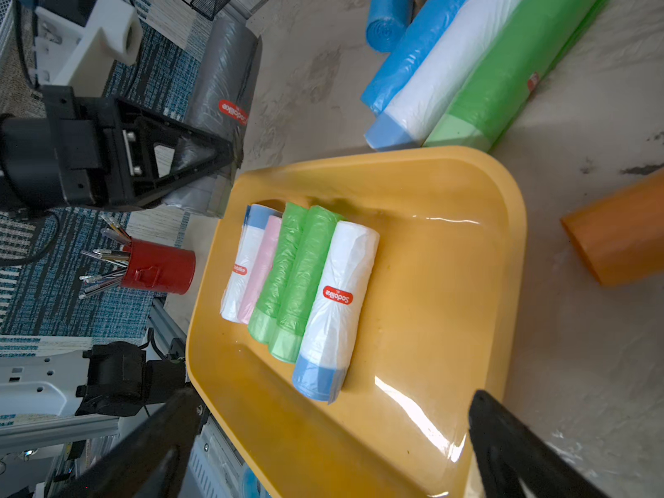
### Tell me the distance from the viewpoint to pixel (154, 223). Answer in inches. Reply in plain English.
Depth: 28.0 in.

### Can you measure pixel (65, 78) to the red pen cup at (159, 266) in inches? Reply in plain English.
They're about 16.8 in apart.

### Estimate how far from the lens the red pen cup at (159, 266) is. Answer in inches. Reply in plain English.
It's 21.6 in away.

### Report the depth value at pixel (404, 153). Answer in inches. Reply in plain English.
Approximately 7.6 in.

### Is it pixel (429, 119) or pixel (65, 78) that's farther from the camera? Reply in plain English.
pixel (429, 119)

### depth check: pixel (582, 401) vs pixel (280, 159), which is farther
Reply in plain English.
Pixel (280, 159) is the farther one.

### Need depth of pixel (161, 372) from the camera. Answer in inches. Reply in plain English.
18.2 in.

